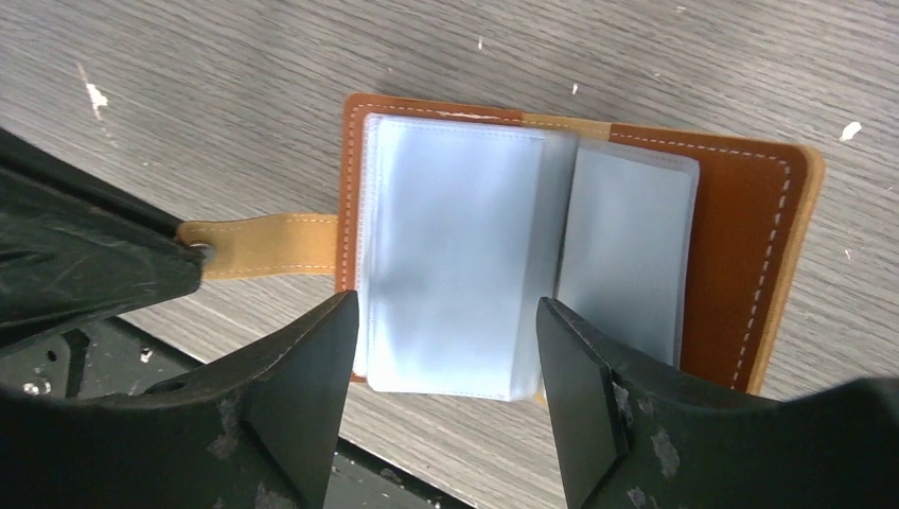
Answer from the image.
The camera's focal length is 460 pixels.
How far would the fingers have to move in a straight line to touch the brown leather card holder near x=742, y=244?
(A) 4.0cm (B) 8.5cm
(B) 8.5cm
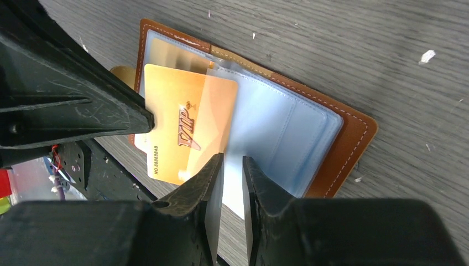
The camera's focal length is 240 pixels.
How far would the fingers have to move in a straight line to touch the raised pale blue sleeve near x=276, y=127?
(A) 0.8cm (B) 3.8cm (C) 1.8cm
(B) 3.8cm
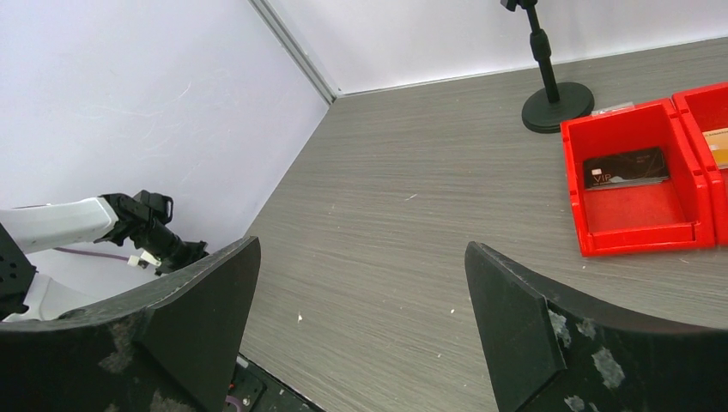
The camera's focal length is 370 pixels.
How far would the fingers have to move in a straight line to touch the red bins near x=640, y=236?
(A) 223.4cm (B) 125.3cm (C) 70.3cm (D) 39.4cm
(D) 39.4cm
